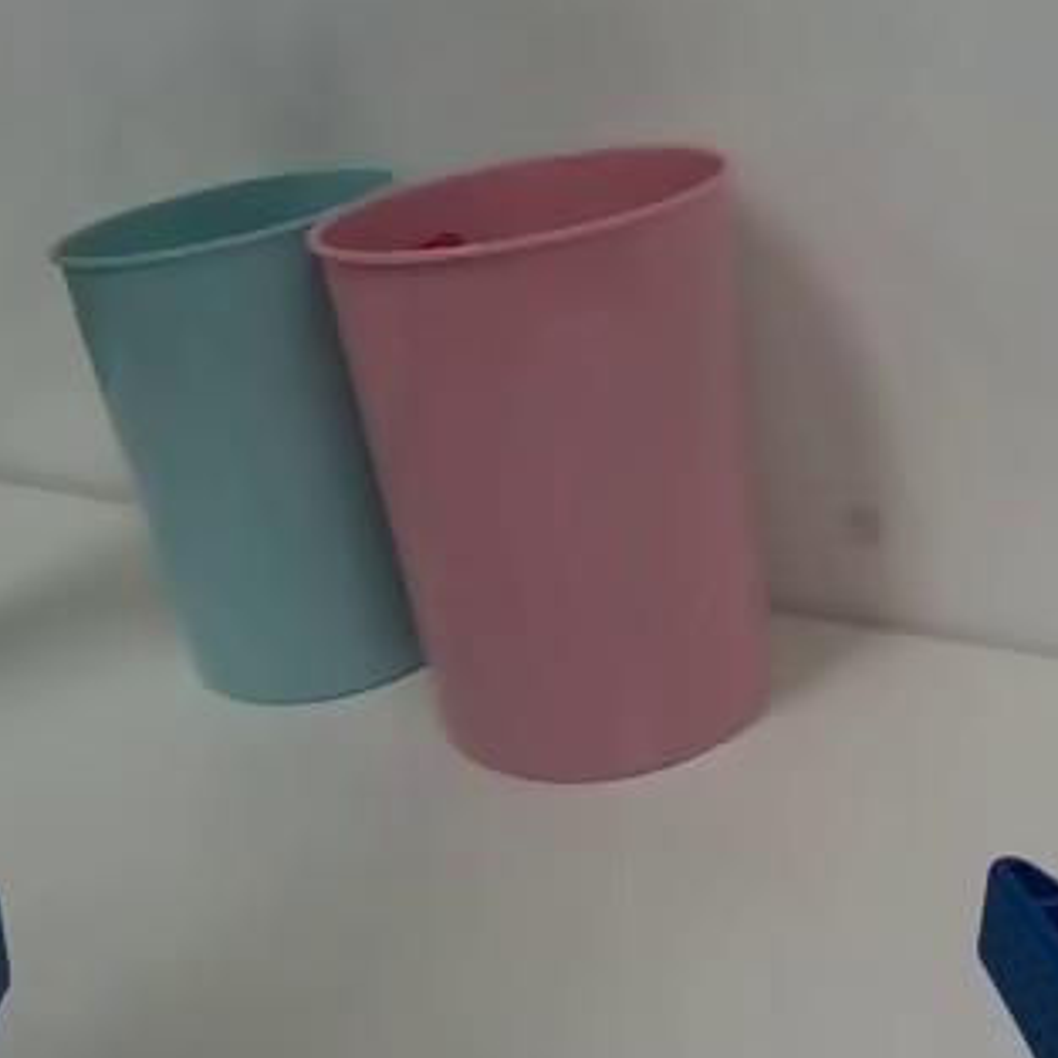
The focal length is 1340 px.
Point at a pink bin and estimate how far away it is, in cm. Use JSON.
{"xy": [552, 410], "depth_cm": 46.0}
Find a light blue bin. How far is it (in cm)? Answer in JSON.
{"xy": [214, 349], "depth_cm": 54.9}
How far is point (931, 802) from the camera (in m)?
0.488
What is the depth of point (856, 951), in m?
0.426
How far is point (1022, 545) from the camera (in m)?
0.552
